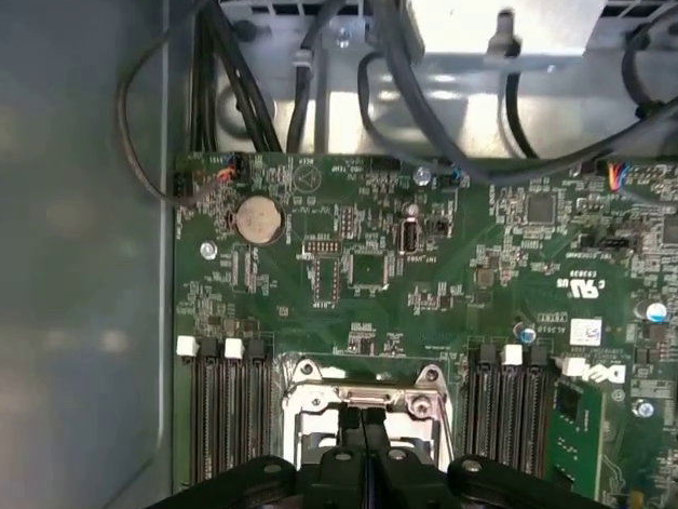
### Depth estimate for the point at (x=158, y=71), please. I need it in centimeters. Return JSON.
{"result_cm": 17.9}

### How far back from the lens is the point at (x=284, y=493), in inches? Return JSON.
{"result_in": 4.1}

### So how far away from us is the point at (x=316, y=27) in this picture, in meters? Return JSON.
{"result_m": 0.191}

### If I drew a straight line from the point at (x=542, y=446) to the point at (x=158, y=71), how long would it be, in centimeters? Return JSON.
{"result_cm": 22.9}

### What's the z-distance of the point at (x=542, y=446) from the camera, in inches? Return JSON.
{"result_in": 7.2}

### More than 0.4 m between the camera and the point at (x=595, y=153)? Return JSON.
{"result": false}

